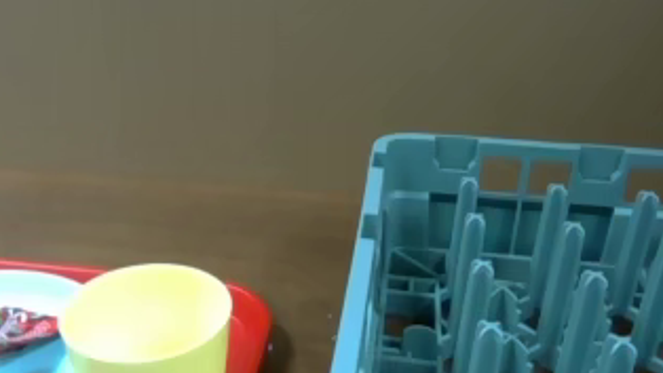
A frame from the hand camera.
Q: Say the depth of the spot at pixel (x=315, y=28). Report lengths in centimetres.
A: That's 57.5 centimetres.
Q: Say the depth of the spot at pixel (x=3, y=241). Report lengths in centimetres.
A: That's 52.6 centimetres.
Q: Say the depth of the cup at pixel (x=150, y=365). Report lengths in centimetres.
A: That's 27.1 centimetres.
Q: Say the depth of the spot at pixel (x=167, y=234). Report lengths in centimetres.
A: That's 54.4 centimetres.
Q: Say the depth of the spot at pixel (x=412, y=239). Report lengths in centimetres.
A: That's 50.2 centimetres.
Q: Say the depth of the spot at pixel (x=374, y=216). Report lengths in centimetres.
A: That's 36.0 centimetres.
